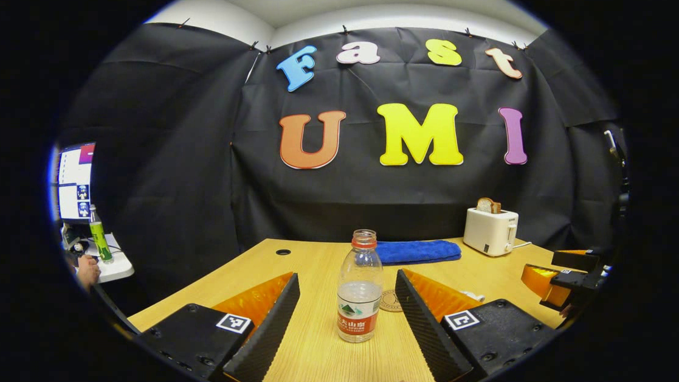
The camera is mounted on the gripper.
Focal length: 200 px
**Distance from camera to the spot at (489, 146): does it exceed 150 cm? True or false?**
False.

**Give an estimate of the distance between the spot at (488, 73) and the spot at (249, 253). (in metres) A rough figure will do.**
Estimated: 1.35 m.

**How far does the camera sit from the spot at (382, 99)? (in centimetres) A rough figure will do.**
69 cm from the camera.

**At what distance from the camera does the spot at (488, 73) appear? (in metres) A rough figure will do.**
0.56 m or so.

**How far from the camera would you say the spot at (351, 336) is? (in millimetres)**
Looks like 200 mm.

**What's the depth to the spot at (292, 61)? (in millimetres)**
Roughly 787 mm from the viewpoint.

